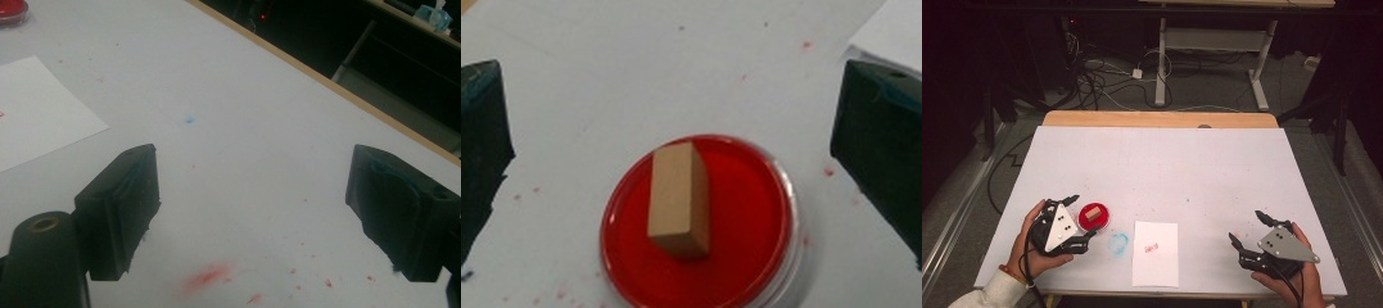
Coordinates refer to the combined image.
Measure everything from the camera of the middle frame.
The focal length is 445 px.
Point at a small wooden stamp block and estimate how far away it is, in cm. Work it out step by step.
Location: (680, 200)
Opposite edges: (678, 142), (678, 255)
Span in the image = 255 - 142 = 113 px
True span ~ 4.0 cm
Distance = focal length * true span / span in the image = 445 * 4.0 / 113 = 15.8 cm
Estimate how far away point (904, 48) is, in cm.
19.0
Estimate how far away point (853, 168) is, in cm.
9.9
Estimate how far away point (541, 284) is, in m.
0.20
